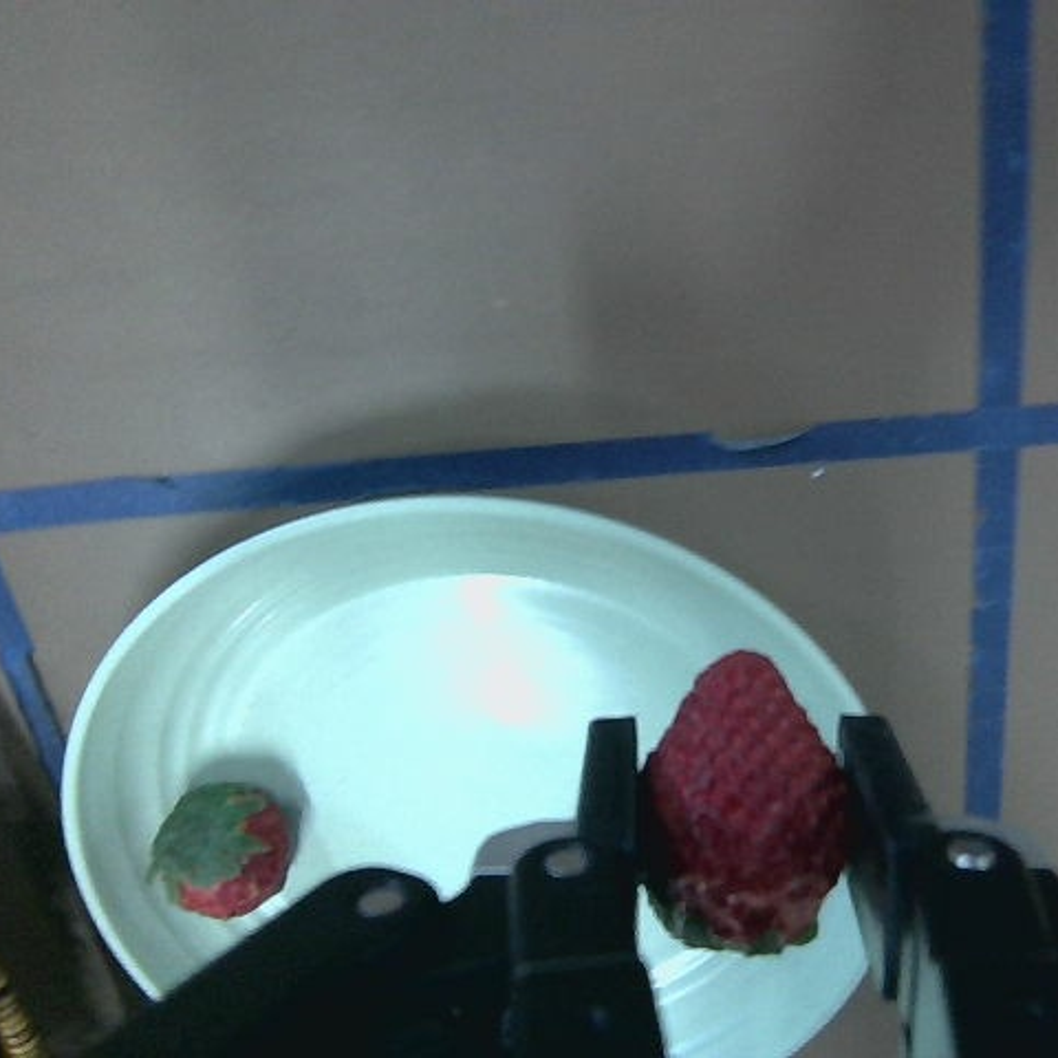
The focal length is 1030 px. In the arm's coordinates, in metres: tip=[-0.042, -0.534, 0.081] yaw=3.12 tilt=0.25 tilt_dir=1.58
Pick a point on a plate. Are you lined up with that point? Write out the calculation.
Plate: pixel (397, 662)
Where the gripper would land: (741, 776)
Error right in the image ≈ -0.076 m
Error up in the image ≈ -0.030 m, after correcting for the viewing angle (in raw pixels, the point is above the landing spot)
Image right, in the arm's axes = (cos(yaw), sin(yaw)) = (cos(3.12), sin(3.12)) = (-1.000, 0.022)
Image up, in the arm's axes = (-sin(yaw), cos(yaw)) = (-0.022, -1.000)
Move = error right · image right + error up · image up = -0.076 · (-1.000, 0.022) + (-0.030) · (-0.022, -1.000) = (0.077, 0.028) m
Target = tip + move = (-0.042, -0.534) + (0.077, 0.028) = (0.035, -0.506) m
Distance to move = √(0.077² + 0.028²) = 0.082 m
Lined up (within 0.02 m)? 0.082 ≥ 0.02, so no
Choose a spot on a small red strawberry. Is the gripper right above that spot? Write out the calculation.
Small red strawberry: pixel (221, 849)
Where the gripper would land: (741, 776)
Error right in the image ≈ -0.120 m
Error up in the image ≈ -0.070 m
Image right, in the arm's axes = (cos(yaw), sin(yaw)) = (cos(3.12), sin(3.12)) = (-1.000, 0.022)
Image up, in the arm's axes = (-sin(yaw), cos(yaw)) = (-0.022, -1.000)
Move = error right · image right + error up · image up = -0.120 · (-1.000, 0.022) + (-0.070) · (-0.022, -1.000) = (0.122, 0.067) m
Target = tip + move = (-0.042, -0.534) + (0.122, 0.067) = (0.080, -0.467) m
Distance to move = √(0.122² + 0.067²) = 0.139 m
Lined up (within 0.02 m)? 0.139 ≥ 0.02, so no
